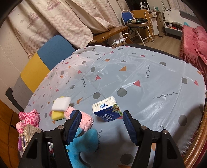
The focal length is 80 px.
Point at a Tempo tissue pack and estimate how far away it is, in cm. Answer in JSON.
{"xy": [108, 109], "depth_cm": 16.1}
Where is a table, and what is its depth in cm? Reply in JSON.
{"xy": [142, 72], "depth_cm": 25.8}
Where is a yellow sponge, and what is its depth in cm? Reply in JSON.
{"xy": [57, 115], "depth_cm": 27.5}
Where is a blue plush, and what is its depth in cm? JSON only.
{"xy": [82, 142], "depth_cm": 15.6}
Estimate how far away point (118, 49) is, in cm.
42.0
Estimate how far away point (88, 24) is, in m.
0.76
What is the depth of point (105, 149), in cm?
16.1
